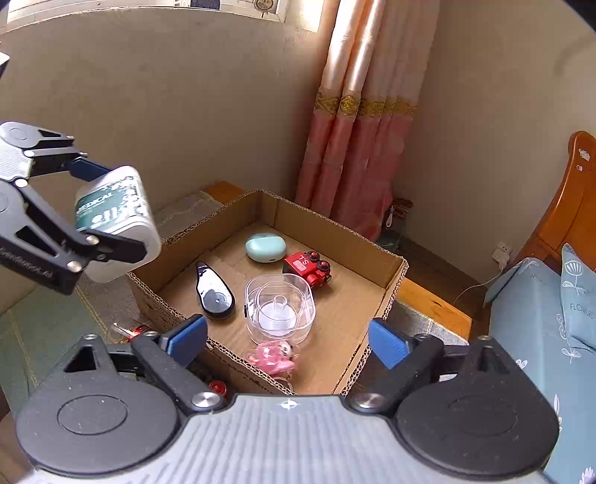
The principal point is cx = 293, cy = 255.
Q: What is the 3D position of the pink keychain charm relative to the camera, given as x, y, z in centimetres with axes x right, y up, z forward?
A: -1.4, -10.2, 26.9
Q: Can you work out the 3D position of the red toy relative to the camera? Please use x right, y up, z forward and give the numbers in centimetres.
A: 2.5, -1.7, 35.7
